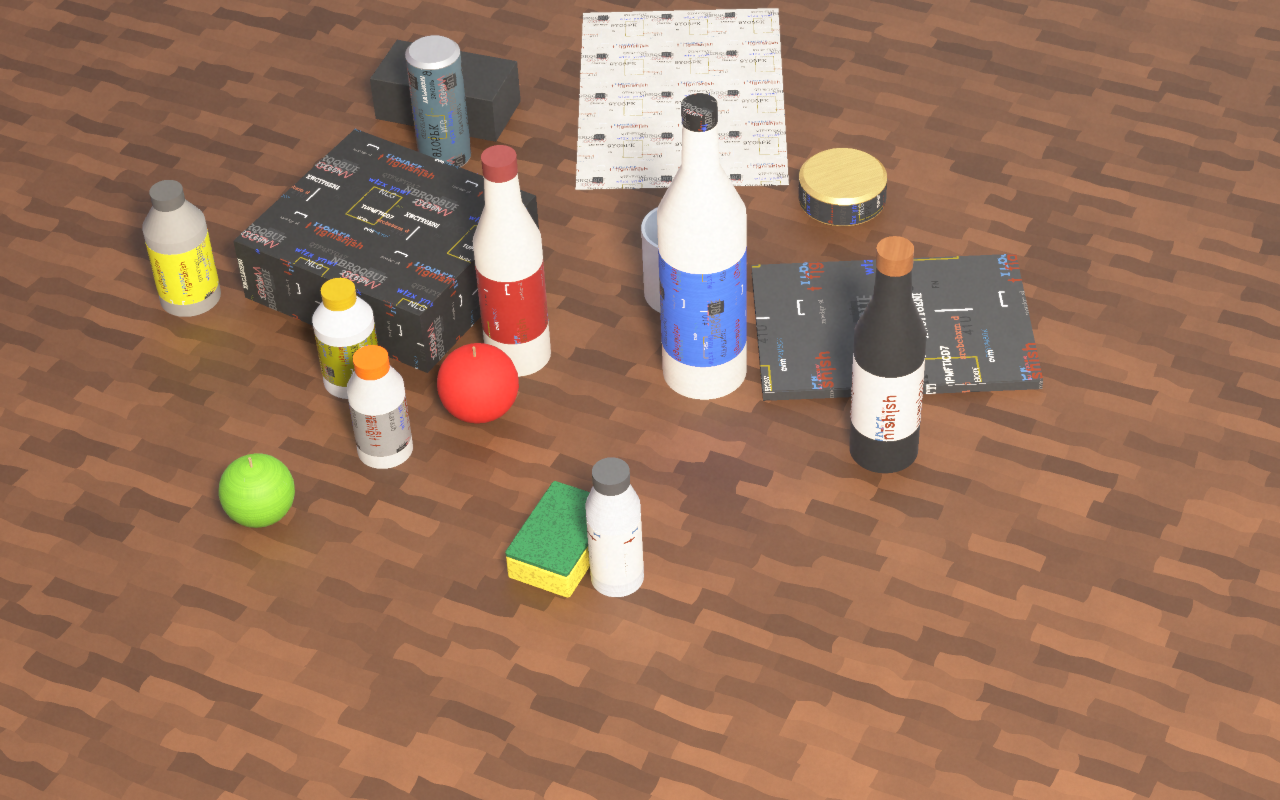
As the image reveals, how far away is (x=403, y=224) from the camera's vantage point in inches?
83.96

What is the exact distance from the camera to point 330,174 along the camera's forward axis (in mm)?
2188

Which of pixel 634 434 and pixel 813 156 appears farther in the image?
pixel 813 156

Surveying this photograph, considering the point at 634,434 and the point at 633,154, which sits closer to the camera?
the point at 634,434

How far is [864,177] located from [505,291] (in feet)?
1.34

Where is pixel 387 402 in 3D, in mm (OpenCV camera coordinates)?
(-215, 2, 1960)

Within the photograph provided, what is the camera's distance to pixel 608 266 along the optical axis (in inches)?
86.24

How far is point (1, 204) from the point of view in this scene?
2287 mm

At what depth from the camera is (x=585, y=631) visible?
1.87 metres

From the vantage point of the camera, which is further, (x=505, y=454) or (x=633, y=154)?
(x=633, y=154)

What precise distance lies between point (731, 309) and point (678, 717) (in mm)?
379

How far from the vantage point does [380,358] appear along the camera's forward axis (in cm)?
194.9

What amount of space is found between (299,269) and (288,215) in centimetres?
7.5

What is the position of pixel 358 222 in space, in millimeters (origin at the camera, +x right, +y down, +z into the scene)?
(-261, -165, 2137)

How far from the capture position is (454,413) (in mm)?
2022

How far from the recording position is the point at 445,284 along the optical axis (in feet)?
6.80

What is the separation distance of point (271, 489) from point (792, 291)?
52.7 cm

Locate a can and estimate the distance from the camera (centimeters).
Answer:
(438, 99), 223.1 centimeters

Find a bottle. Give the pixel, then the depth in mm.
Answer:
(888, 366), 1897 mm
